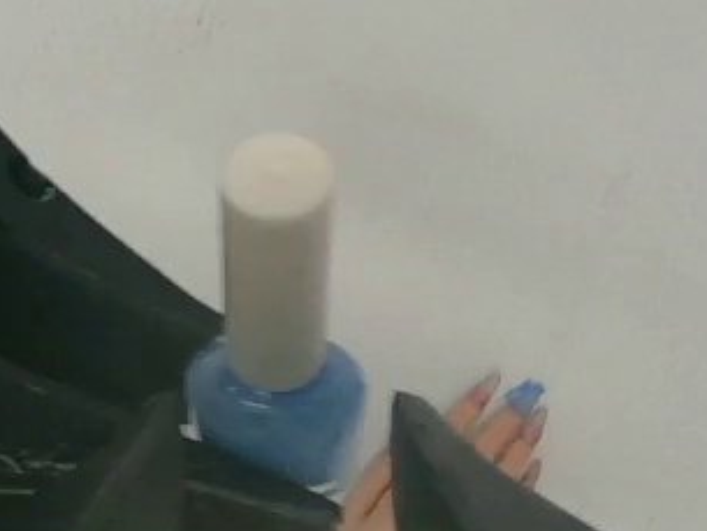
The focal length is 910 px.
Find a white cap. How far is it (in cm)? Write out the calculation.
Location: (277, 184)
Edges: (223, 263), (328, 263)
Apparent span = 328 - 223 = 105 px
Real span ≈ 1.4 cm
Distance from the camera = focal length × real span / apparent span = 910 × 1.4 / 105 = 12.1 cm
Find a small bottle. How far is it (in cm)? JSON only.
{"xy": [277, 397], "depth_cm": 15.0}
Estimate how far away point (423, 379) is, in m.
0.56
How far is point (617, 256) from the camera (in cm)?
54.7
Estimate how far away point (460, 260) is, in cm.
57.3
